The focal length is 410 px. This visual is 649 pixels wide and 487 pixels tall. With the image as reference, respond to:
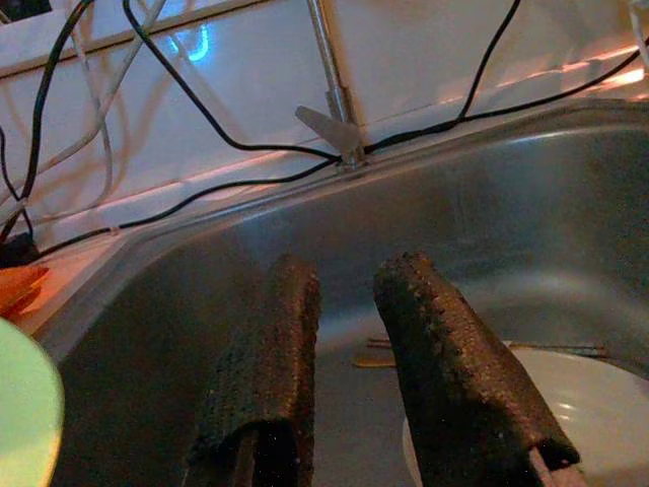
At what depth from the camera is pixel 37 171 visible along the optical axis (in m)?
0.44

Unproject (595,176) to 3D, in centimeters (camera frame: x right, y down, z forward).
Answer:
(25.8, -6.0, 38.1)

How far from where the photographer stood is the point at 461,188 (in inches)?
17.12

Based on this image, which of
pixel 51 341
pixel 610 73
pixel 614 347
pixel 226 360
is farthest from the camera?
pixel 610 73

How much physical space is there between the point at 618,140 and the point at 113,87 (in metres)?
0.50

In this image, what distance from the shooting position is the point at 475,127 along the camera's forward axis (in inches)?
18.82

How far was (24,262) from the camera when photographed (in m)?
0.47

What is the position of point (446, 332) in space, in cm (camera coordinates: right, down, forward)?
(2.1, 1.6, 6.8)

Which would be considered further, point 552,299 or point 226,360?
point 552,299

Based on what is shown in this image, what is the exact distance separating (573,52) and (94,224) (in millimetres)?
640

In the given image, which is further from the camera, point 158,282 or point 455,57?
point 455,57

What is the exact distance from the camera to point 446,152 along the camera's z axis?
43.3cm

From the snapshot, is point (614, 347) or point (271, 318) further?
point (614, 347)

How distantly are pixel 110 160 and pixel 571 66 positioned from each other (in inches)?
23.10

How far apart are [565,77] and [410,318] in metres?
0.56

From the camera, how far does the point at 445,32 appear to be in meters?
0.48

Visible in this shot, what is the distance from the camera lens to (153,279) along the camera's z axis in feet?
1.20

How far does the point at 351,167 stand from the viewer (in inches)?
17.97

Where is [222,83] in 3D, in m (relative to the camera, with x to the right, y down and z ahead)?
(-0.118, -0.180, 0.466)

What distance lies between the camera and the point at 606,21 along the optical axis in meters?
0.50

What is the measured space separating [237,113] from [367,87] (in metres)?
0.16

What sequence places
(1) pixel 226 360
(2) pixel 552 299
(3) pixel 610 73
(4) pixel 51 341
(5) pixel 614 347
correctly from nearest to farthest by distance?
(1) pixel 226 360
(4) pixel 51 341
(5) pixel 614 347
(2) pixel 552 299
(3) pixel 610 73

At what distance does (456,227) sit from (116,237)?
1.294 ft
